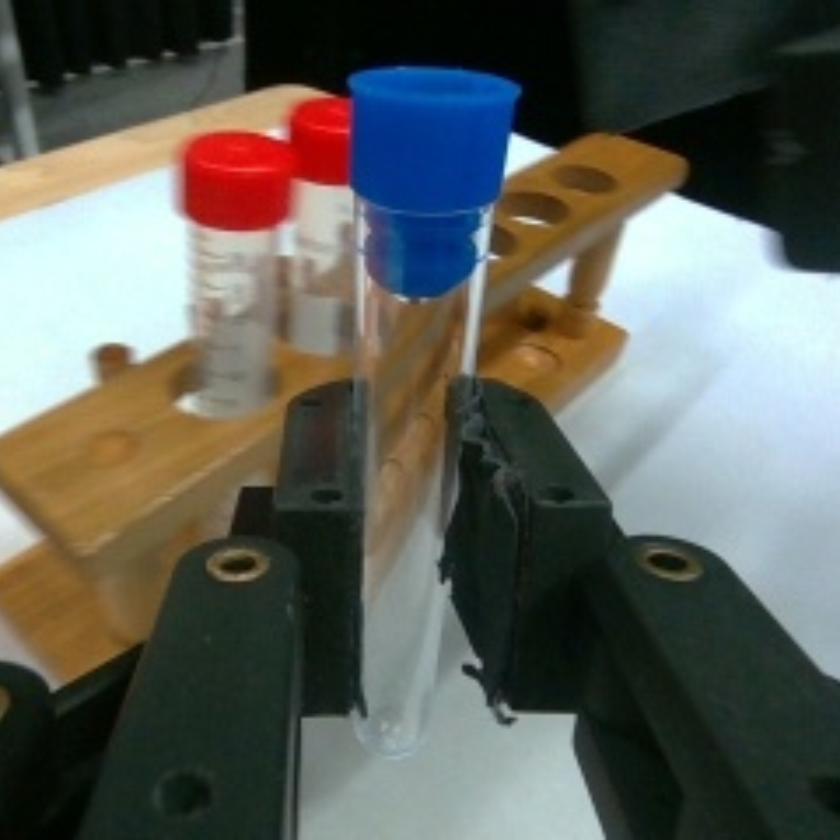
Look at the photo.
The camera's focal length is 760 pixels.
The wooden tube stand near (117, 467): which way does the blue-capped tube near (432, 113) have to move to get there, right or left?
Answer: left
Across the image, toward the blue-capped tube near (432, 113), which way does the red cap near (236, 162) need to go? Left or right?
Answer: right
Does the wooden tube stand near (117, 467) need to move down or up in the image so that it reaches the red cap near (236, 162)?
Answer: up
